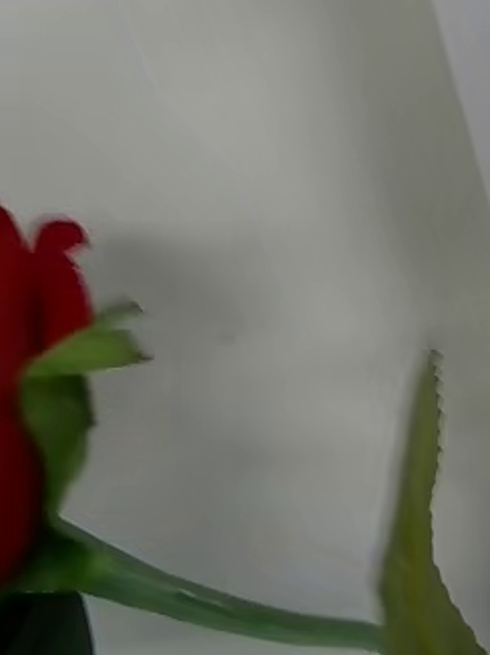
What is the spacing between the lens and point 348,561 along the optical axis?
174 mm

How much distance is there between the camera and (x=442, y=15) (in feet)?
0.488

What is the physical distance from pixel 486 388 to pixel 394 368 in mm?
21

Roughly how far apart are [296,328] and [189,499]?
0.042 metres

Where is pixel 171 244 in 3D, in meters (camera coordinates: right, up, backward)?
(-0.015, 0.017, -0.161)

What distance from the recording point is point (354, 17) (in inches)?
6.02

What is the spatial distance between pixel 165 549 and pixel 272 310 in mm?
54

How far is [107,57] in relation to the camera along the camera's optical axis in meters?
0.154

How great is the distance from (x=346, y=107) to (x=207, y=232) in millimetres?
38

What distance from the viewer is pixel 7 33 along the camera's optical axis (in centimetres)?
15.3

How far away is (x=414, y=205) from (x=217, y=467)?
0.222 feet

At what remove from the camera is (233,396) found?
0.167 metres

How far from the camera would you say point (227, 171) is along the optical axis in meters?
0.159

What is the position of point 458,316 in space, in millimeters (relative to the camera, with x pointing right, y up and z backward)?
(45, 2, -164)

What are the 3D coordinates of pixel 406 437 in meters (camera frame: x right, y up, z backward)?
(0.034, -0.023, -0.169)

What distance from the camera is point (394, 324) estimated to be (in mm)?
164

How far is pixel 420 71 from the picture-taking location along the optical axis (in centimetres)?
15.5

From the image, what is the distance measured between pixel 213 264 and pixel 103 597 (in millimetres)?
68
